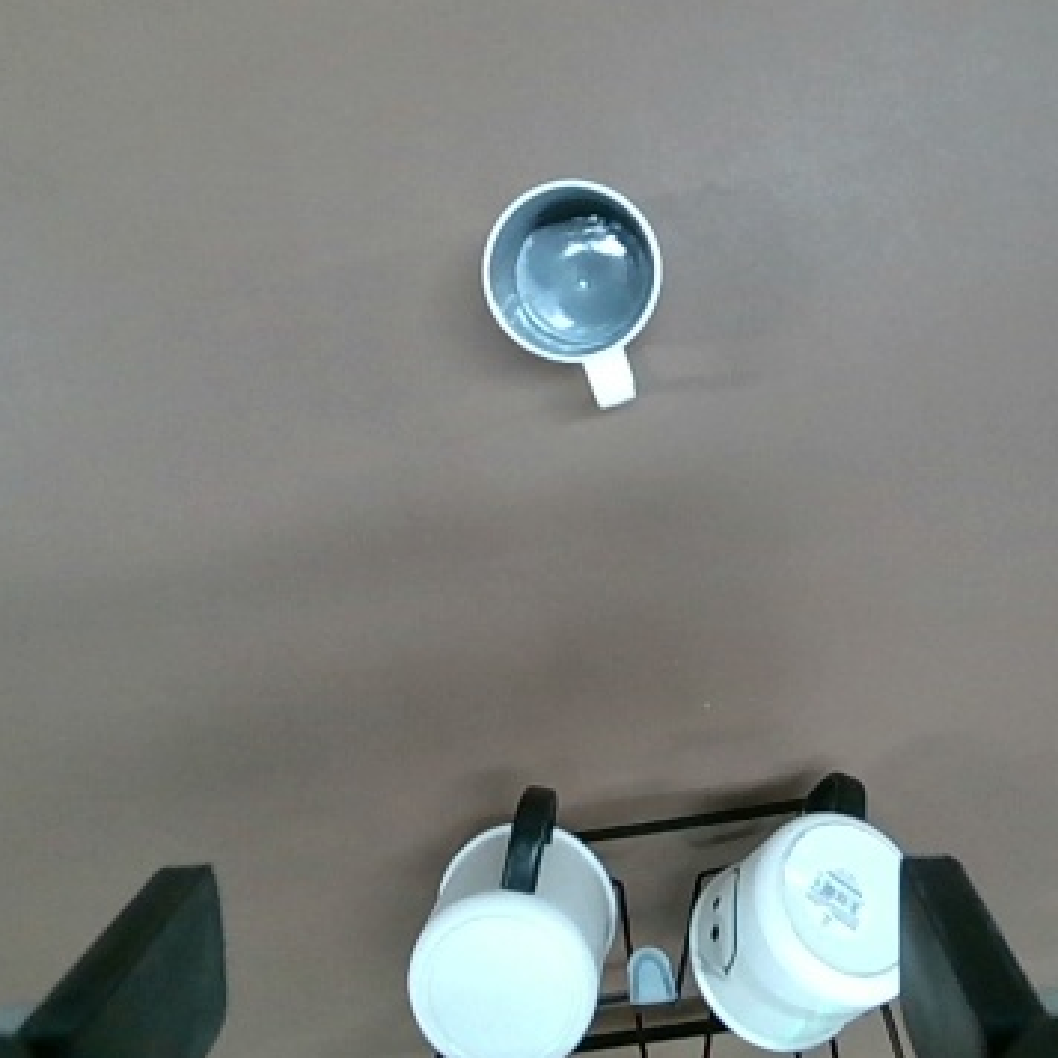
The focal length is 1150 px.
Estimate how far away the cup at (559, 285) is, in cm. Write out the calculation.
Physical size ≈ 9.0 cm
Endpoints: (487, 268), (651, 308)
Size in the image = √((651 − 487)² + (308 − 268)²) = 169 px
Distance = focal length × physical size ÷ size in the image = 1150 × 9.0 ÷ 169 = 61.2 cm
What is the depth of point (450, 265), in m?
0.62
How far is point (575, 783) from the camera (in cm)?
65.9
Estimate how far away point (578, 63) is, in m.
0.60
